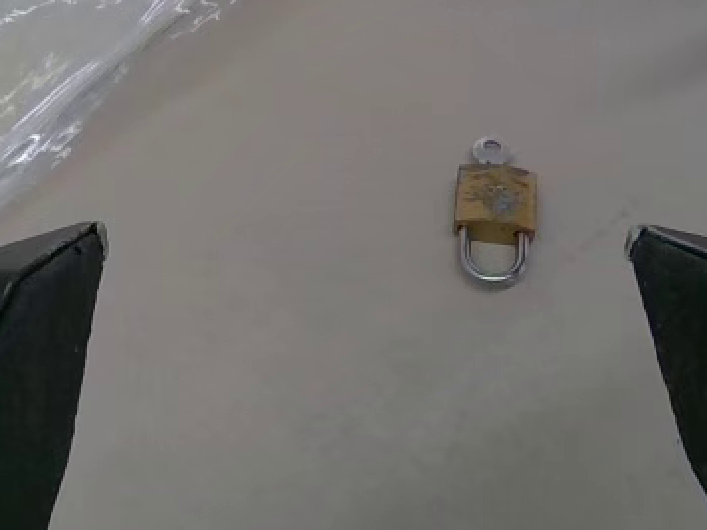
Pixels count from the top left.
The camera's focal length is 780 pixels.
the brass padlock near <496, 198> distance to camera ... 8.8 in
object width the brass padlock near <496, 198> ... 0.9 in
